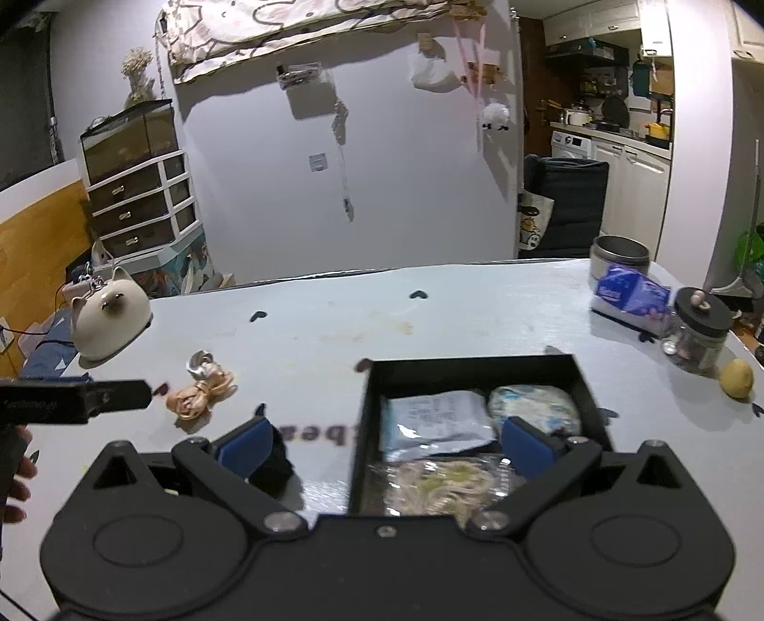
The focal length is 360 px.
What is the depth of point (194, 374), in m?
0.385
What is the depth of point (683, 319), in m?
0.335
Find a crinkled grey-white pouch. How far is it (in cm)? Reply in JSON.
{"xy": [452, 421], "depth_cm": 30.5}
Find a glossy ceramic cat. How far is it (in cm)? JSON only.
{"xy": [112, 315], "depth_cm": 47.8}
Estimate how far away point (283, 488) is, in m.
0.297
